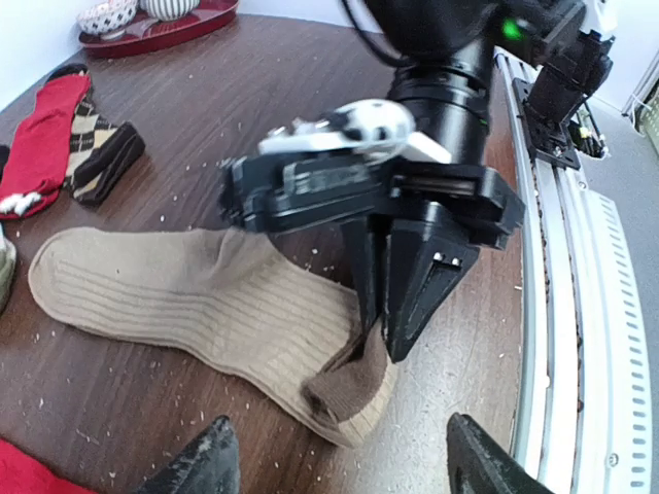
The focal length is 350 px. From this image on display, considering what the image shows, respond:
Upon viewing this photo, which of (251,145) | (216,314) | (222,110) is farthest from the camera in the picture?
(222,110)

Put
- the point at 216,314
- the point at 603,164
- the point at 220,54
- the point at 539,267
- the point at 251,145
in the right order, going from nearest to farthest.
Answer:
the point at 216,314, the point at 539,267, the point at 251,145, the point at 603,164, the point at 220,54

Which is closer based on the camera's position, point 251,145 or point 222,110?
point 251,145

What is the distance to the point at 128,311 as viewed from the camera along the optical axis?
0.189m

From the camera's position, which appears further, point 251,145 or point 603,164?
point 603,164

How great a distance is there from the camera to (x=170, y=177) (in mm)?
261

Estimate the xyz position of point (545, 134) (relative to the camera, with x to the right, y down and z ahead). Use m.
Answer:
(0.244, -0.145, 0.343)

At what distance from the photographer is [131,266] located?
0.669 ft

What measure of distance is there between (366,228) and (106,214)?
21.1cm

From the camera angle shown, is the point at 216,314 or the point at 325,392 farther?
the point at 216,314

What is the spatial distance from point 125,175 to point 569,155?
464 mm

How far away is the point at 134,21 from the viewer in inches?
17.36

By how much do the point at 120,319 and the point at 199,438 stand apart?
15.0 cm

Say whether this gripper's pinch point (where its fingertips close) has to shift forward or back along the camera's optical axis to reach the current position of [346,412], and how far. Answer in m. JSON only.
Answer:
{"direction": "forward", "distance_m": 0.063}

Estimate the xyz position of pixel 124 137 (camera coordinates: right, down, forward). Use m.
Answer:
(-0.187, -0.104, 0.249)

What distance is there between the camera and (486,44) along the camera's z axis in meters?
0.153

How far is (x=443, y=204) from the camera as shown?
0.498ft

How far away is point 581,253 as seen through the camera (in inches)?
10.16

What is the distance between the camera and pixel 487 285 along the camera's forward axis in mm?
233

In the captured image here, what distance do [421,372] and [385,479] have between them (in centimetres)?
6.7

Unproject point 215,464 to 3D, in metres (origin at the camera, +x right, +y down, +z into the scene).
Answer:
(-0.032, 0.054, 0.075)

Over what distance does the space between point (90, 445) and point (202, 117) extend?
0.298 meters

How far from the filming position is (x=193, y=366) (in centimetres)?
18.2

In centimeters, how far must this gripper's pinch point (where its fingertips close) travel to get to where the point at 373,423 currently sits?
7.5

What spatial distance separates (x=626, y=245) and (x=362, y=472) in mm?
329

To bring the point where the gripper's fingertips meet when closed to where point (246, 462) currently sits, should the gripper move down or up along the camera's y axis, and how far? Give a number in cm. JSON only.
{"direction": "down", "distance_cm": 5.7}

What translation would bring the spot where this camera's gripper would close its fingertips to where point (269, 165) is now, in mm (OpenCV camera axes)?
(-22, -79, 6)
